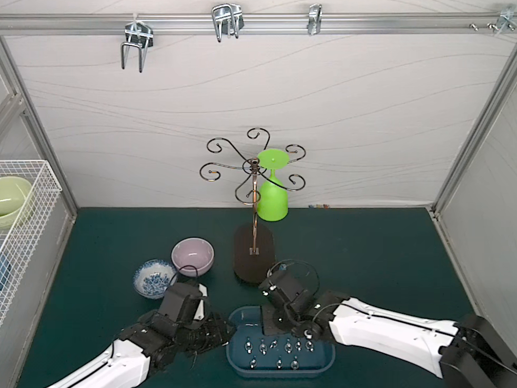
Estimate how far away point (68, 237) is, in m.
1.191
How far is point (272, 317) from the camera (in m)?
0.801
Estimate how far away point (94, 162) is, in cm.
112.4
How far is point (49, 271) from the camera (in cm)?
113.8
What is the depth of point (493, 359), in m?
0.502
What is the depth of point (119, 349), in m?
0.574
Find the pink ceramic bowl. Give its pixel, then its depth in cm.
(191, 256), 107.0 cm
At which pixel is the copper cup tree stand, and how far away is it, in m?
(254, 247), 1.091 m
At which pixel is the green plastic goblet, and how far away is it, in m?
(272, 200), 0.949 m
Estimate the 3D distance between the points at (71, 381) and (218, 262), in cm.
59.4
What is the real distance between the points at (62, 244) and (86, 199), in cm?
16.1
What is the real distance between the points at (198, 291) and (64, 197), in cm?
71.7
